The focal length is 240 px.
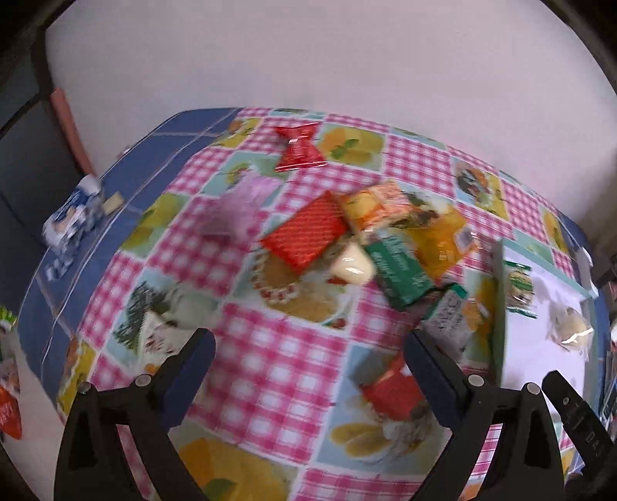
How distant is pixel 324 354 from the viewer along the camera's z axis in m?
0.20

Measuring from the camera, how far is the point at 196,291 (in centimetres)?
23.0

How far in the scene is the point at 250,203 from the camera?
253 mm

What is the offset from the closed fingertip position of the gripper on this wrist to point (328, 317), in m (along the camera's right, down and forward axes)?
(0.020, 0.015, 0.089)

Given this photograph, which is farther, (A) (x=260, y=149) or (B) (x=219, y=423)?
(A) (x=260, y=149)

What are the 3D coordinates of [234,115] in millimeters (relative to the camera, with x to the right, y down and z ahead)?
(-168, -343, 450)

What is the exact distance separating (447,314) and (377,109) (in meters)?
0.40

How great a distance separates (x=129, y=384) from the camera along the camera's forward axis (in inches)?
6.70

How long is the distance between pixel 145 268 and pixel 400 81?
514 mm

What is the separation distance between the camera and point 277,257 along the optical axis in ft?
0.83

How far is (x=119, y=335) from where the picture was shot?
0.643ft

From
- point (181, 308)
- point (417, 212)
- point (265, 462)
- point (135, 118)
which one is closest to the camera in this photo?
point (265, 462)

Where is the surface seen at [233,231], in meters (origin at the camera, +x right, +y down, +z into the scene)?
(-0.079, -0.036, 0.242)

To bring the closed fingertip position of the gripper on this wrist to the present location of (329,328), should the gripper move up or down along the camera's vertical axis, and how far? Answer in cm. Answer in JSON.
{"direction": "down", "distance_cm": 2.4}

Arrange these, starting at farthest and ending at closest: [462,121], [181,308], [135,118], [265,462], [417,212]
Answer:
[135,118] → [462,121] → [417,212] → [181,308] → [265,462]

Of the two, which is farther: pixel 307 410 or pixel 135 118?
pixel 135 118

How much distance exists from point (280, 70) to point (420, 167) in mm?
349

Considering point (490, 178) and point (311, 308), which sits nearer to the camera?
point (311, 308)

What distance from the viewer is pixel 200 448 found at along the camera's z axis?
14.7 cm

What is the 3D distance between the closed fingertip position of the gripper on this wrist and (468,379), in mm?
89

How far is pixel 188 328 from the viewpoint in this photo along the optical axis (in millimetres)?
209

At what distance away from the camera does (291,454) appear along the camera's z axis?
0.15 metres

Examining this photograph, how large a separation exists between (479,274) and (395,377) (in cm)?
18.3

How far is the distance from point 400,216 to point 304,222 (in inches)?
4.52

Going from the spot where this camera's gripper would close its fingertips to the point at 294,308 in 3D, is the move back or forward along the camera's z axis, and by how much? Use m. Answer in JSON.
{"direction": "forward", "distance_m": 0.093}

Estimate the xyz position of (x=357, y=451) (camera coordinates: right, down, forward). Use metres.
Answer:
(0.043, 0.158, 0.152)

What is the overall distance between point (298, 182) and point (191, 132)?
320 millimetres
